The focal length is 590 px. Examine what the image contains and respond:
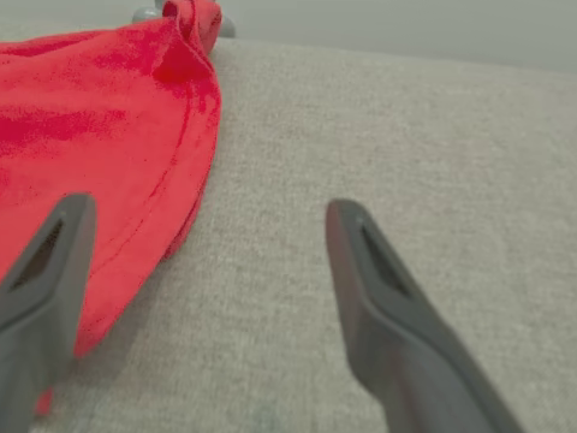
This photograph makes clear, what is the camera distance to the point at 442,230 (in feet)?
0.690

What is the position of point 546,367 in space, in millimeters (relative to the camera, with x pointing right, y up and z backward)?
(71, -42, -175)

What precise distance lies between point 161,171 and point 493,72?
0.201m

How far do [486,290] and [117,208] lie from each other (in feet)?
0.395

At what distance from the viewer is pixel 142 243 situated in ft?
0.576

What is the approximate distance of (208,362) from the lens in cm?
16.0

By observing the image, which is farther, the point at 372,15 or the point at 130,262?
the point at 372,15

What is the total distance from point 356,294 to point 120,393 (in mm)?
88

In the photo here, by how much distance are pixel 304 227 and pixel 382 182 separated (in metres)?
0.042

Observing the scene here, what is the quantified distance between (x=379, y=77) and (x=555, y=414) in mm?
183

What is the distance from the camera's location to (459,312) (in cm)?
18.4

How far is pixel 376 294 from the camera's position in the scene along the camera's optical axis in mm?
87

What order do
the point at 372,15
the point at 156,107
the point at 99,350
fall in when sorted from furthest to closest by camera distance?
1. the point at 372,15
2. the point at 156,107
3. the point at 99,350

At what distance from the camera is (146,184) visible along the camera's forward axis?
20.2 centimetres

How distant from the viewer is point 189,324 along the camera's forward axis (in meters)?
0.168

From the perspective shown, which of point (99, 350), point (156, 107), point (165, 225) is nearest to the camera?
point (99, 350)

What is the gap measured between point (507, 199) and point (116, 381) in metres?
0.156

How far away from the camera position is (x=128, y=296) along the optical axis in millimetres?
159

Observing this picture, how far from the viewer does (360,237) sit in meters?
0.097

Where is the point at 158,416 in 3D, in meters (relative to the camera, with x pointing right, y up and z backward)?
(-0.033, -0.050, -0.147)

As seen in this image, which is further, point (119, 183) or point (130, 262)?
point (119, 183)

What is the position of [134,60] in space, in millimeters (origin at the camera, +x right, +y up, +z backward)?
(-68, 69, -250)

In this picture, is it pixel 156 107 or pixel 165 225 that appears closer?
pixel 165 225
